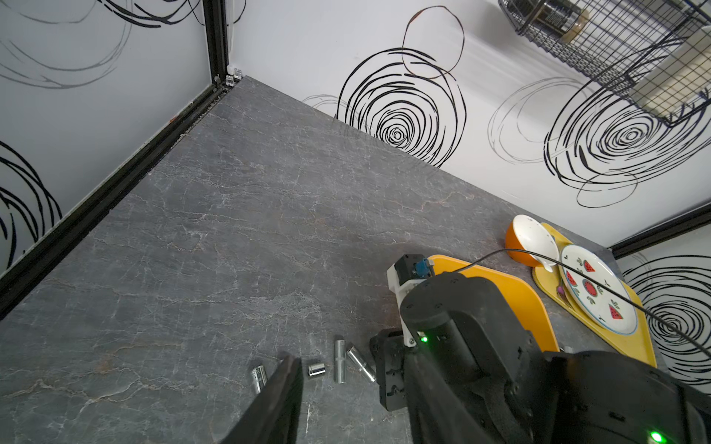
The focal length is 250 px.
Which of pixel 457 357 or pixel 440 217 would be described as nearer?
pixel 457 357

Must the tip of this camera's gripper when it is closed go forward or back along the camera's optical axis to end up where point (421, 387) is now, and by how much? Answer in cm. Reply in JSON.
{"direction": "back", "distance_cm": 2.1}

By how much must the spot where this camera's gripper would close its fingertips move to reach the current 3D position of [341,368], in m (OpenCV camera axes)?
(-0.015, 0.125, 0.227)

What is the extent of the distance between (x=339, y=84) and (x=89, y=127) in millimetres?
444

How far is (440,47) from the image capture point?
0.498 metres

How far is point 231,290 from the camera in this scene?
0.335 meters

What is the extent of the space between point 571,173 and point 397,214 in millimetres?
490

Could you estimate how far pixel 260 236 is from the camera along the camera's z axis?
15.28 inches

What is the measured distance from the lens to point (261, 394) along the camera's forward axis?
7.1 centimetres

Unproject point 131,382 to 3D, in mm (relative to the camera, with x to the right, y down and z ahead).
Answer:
(-231, 154, 258)

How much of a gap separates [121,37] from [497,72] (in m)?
0.642

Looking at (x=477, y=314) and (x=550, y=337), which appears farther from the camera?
(x=550, y=337)

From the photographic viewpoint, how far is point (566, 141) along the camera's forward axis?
58.0 centimetres

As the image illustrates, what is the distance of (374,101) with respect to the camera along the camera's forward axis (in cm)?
59.2

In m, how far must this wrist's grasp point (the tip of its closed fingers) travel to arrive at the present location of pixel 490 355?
0.108

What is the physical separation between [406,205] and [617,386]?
16.44 inches

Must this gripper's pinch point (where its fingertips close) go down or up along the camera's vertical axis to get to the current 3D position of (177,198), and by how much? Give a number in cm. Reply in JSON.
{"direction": "up", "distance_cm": 8.7}

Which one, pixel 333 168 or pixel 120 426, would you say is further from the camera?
pixel 333 168

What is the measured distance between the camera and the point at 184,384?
0.890 ft

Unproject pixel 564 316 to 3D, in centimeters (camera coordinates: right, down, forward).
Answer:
(45.1, 18.5, 53.0)

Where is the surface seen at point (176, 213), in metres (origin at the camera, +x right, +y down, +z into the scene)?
(-0.257, -0.014, 0.361)

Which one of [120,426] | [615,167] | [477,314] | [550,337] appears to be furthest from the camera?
[615,167]

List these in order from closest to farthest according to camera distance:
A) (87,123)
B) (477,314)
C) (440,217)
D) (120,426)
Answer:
(477,314)
(120,426)
(87,123)
(440,217)

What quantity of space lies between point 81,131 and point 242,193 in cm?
21.2

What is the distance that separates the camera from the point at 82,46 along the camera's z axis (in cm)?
30.5

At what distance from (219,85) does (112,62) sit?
0.251 meters

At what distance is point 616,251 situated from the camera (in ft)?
2.484
